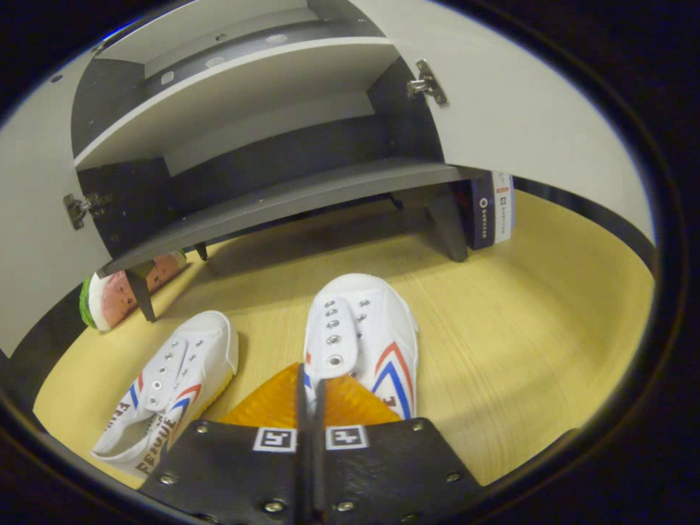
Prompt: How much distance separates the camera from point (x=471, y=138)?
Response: 15.8 centimeters from the camera.

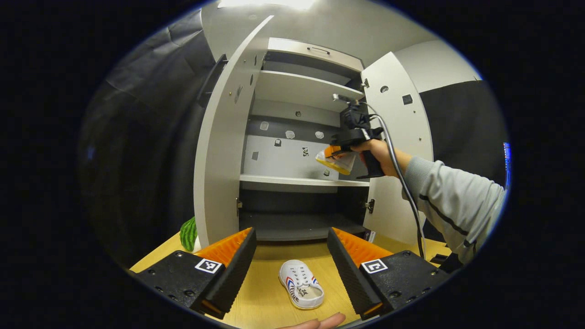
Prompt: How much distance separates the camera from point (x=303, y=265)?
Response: 33.5 centimeters from the camera.

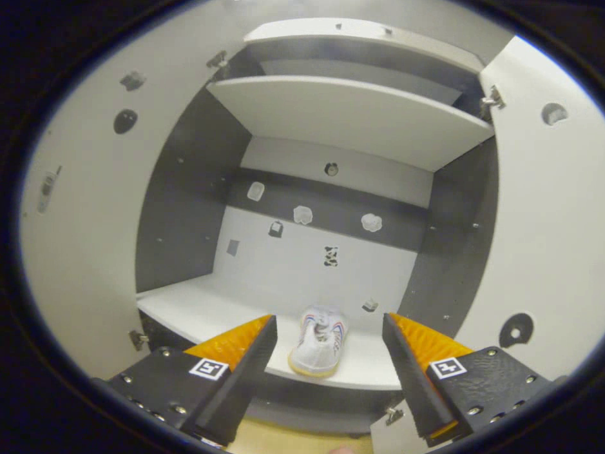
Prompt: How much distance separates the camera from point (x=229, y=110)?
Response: 37.5 centimeters from the camera.

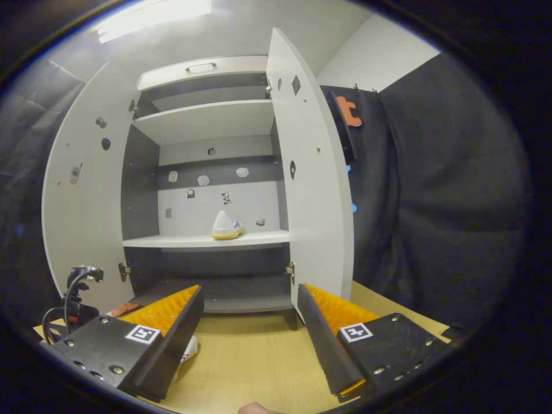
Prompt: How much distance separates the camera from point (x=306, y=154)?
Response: 29.6 centimeters from the camera.

